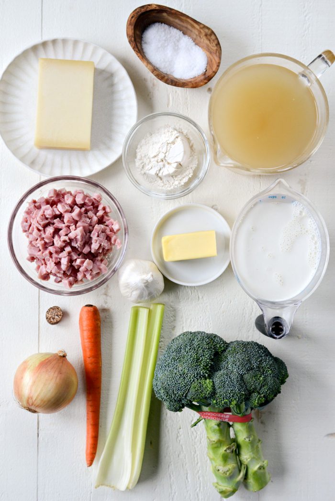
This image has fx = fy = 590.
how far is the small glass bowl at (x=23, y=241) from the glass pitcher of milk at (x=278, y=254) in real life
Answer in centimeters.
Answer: The estimated distance from the small glass bowl at (x=23, y=241) to the glass pitcher of milk at (x=278, y=254) is 28.7 centimeters.
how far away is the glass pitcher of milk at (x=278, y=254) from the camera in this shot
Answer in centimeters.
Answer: Looking through the camera, the glass pitcher of milk at (x=278, y=254) is about 65.3 centimeters away.
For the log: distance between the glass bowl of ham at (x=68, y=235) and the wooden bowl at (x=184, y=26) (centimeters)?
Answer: The wooden bowl at (x=184, y=26) lies at a distance from the glass bowl of ham at (x=68, y=235) of about 27.3 centimeters.
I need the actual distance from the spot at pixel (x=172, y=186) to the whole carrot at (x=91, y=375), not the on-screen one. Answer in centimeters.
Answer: The distance separating the spot at pixel (x=172, y=186) and the whole carrot at (x=91, y=375) is roughly 23.7 centimeters.
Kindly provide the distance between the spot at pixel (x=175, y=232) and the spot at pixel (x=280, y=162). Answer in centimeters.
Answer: In the real scene, the spot at pixel (x=175, y=232) and the spot at pixel (x=280, y=162) are separated by 14.3 centimeters, point to point.
